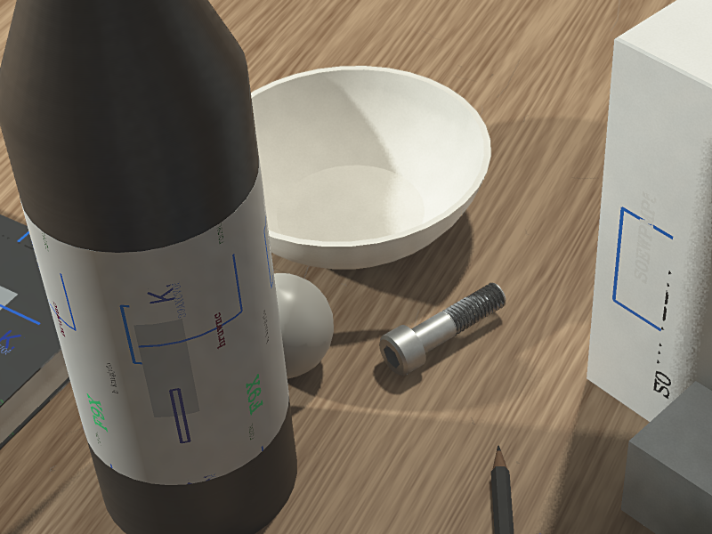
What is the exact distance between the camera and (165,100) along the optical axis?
405 millimetres

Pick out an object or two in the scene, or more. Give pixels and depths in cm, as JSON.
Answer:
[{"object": "bolt", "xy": [438, 329], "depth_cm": 59.1}]

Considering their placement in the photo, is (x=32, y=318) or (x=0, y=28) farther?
(x=0, y=28)

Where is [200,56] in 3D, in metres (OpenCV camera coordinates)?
(-0.044, -0.060, 0.411)

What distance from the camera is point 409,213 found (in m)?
0.660

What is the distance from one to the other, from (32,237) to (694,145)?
0.214m

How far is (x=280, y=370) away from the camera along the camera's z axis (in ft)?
1.677

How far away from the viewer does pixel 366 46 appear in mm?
766

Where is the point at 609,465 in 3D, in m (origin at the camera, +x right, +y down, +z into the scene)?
(0.097, 0.076, 0.552)

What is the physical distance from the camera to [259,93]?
2.205ft

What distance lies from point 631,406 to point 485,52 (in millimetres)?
254

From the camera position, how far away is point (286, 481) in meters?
0.541

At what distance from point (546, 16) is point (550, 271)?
20.1cm

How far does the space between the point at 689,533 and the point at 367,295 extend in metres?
0.182

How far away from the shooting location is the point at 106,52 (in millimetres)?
396

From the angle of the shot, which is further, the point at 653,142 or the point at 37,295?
the point at 37,295

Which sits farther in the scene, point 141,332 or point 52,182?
point 141,332

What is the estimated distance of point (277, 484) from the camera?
534 millimetres
